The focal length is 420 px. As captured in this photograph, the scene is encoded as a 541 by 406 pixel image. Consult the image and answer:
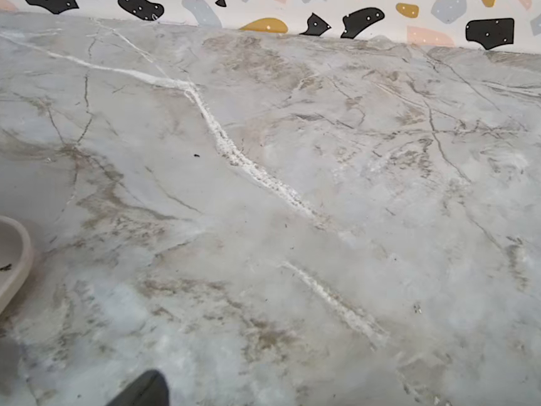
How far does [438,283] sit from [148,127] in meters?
0.236

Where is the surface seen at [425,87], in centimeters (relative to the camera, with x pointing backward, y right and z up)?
(-35.6, 14.0, 9.8)

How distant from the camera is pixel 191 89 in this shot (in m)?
0.376

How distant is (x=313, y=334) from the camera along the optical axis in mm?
215

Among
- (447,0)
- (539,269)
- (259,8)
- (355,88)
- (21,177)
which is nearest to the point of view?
(539,269)

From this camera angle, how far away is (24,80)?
40.1 cm

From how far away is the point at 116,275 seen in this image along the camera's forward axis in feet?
0.832

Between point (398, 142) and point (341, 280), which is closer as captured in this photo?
point (341, 280)

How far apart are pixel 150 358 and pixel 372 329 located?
10.2cm

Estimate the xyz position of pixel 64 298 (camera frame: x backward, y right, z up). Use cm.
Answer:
(-24.8, -9.6, -4.2)

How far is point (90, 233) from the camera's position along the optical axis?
276mm

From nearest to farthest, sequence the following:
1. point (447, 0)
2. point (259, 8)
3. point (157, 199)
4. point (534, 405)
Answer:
point (534, 405) < point (157, 199) < point (447, 0) < point (259, 8)

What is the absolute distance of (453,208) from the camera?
25.8cm

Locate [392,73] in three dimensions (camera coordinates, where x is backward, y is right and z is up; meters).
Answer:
(-0.378, 0.115, 0.115)

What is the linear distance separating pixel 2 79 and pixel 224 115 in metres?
0.190

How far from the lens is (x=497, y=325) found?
0.667 feet

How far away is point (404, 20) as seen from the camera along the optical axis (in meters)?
0.443

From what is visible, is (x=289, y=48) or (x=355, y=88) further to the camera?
(x=289, y=48)

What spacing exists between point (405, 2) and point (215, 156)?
0.279m

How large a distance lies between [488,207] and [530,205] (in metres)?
0.030

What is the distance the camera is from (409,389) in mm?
191

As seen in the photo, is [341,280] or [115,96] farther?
[115,96]
